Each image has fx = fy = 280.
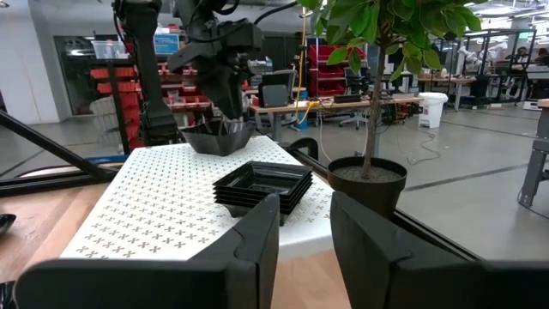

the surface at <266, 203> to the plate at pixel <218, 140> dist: 0.29 m.
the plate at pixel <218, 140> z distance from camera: 0.37 m.
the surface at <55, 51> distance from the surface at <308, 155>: 5.34 m.
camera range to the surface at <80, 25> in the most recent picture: 4.47 m.
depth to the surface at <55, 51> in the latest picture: 4.40 m.
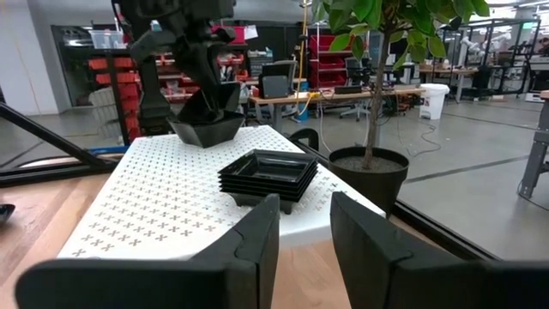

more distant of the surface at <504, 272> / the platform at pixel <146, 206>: The platform at pixel <146, 206>.
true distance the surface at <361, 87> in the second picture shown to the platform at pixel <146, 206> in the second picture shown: 2.73 m.
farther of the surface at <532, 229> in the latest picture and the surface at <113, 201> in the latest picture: The surface at <532, 229> in the latest picture.
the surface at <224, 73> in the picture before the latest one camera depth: 0.40 m.
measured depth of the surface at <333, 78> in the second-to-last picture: 4.76 m.
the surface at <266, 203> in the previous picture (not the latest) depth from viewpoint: 0.09 m.
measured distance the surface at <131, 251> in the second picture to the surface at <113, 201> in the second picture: 0.09 m.
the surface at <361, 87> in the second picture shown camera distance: 2.69 m.
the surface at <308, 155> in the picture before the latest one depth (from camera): 0.84 m.
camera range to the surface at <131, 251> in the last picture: 0.17 m.
